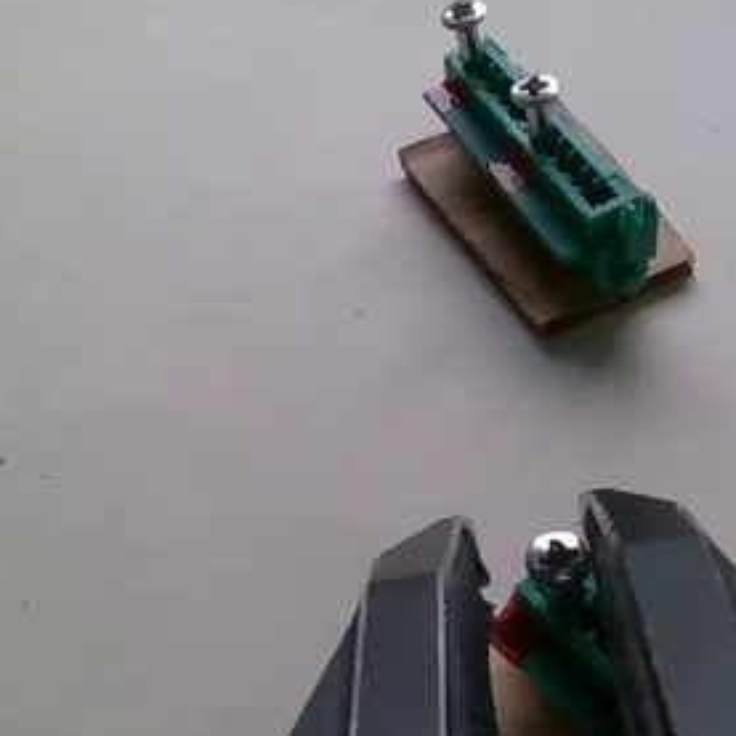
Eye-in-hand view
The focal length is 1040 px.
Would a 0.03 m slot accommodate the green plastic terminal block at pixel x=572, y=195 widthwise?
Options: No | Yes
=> Yes
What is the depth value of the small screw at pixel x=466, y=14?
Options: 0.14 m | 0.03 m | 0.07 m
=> 0.14 m
